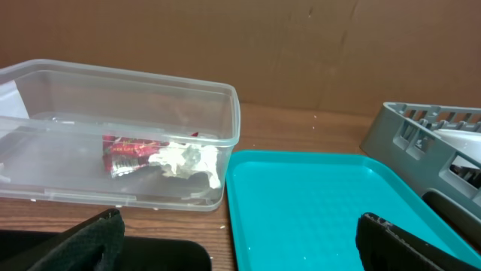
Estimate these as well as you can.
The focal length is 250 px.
* **L/R of the teal tray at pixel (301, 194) w.r.t. gripper:** right
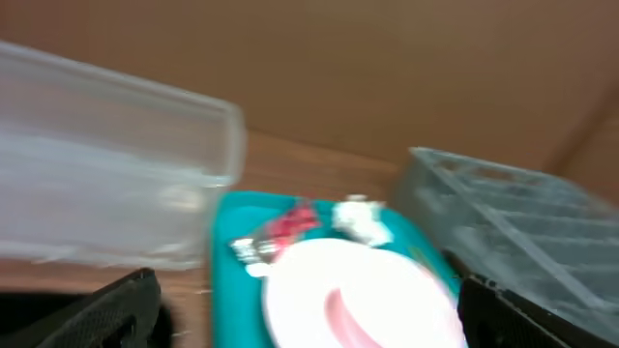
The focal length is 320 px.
* **L/R of the teal tray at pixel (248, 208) w.r.t. gripper:** left
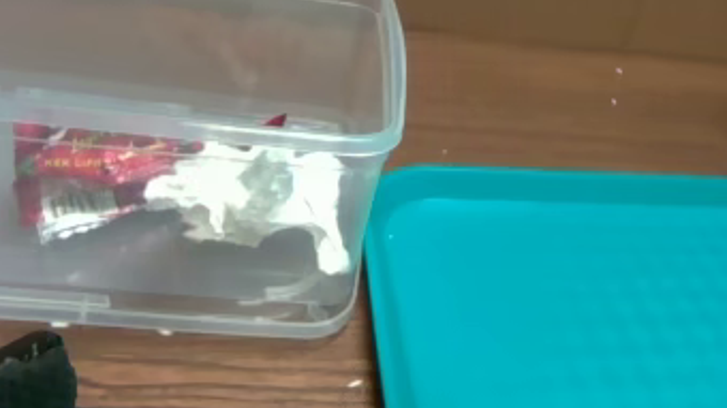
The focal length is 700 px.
* **L/R of the teal tray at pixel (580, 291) w.r.t. gripper:** right
